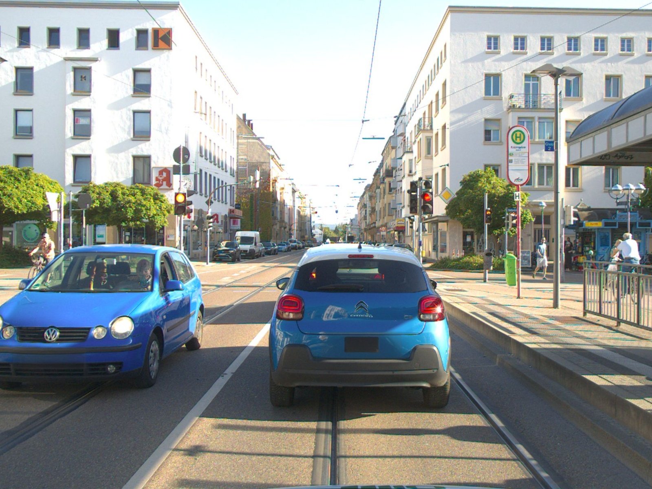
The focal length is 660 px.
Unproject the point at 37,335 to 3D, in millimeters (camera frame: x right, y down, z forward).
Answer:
(-2905, 873, 6800)

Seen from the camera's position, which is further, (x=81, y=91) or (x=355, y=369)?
(x=81, y=91)

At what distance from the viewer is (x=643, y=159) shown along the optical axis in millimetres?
8437

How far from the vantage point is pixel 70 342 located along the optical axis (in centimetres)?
670

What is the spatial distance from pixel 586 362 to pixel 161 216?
36.5 metres

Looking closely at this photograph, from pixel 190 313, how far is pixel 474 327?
4.77 metres

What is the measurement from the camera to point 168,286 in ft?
25.9

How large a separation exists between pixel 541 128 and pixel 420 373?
4623 centimetres

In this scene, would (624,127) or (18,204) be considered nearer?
(624,127)

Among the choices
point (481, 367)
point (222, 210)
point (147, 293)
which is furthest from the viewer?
point (222, 210)

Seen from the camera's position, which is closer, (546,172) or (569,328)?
(569,328)

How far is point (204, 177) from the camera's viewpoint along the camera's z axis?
5840 centimetres

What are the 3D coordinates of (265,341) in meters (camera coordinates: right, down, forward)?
(-0.93, 1.41, 10.13)

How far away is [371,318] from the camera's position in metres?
5.74

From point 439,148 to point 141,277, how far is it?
154 ft

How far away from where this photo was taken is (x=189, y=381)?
23.9 feet

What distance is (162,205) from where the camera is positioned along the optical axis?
1605 inches

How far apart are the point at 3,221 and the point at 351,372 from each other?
39080 millimetres

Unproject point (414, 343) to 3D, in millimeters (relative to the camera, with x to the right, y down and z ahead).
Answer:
(772, 823, 5696)

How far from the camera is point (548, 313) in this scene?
11571 millimetres

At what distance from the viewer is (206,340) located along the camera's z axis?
981 centimetres

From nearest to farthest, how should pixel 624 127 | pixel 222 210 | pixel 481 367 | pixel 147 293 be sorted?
1. pixel 624 127
2. pixel 147 293
3. pixel 481 367
4. pixel 222 210

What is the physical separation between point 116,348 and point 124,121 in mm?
44828
